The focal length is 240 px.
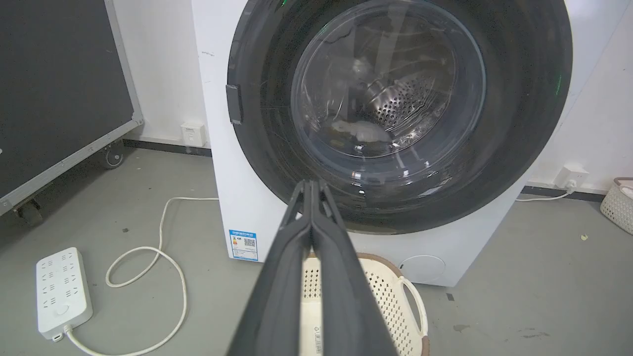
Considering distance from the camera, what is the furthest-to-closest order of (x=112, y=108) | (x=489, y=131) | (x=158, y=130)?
(x=158, y=130), (x=112, y=108), (x=489, y=131)

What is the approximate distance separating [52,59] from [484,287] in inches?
55.49

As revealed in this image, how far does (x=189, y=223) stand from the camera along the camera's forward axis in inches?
31.09

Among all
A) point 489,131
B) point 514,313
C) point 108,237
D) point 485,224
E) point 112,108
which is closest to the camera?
point 489,131

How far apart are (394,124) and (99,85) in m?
1.03

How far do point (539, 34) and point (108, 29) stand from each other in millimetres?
1213

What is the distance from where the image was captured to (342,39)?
1.193 feet

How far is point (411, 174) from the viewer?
0.46m

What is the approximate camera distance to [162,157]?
1.13 metres

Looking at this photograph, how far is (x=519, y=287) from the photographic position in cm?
67.0

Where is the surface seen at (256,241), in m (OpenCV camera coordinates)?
(-0.145, 0.170, 0.603)

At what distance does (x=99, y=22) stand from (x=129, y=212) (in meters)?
0.67

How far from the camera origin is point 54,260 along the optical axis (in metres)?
0.61

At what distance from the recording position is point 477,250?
1.790 ft

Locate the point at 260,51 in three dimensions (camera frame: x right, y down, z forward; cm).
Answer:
(-7.9, -17.6, 34.8)

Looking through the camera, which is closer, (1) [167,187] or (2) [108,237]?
(2) [108,237]

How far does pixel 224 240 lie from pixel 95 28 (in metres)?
0.85

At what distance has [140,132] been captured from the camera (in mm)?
1127

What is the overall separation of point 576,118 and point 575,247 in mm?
487

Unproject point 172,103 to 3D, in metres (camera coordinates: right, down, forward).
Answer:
(-0.613, -0.302, 1.032)

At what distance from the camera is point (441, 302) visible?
24.60 inches

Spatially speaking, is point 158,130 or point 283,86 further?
point 158,130
